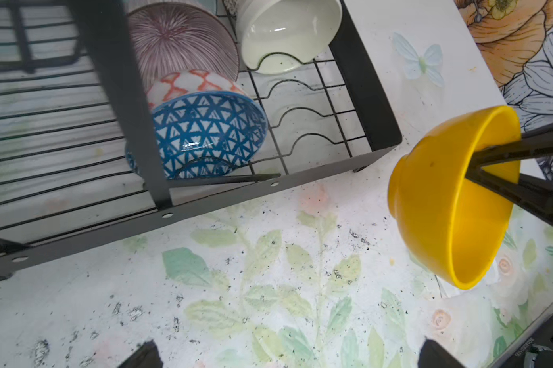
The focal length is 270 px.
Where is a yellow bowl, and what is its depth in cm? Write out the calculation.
Location: (452, 217)
Edges: (441, 276), (459, 116)
Apparent size = sqrt((459 - 441)^2 + (276 - 116)^2) = 161 px
Physical size ≈ 9.3 cm
Depth = focal length * physical size / apparent size = 270 * 9.3 / 161 = 15.6 cm
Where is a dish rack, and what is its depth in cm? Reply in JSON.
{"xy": [35, 103], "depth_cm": 25.5}
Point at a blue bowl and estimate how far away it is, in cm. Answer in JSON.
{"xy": [212, 126], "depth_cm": 27.3}
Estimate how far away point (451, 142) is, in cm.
15.4
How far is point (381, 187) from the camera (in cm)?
36.5
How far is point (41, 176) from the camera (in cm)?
24.3
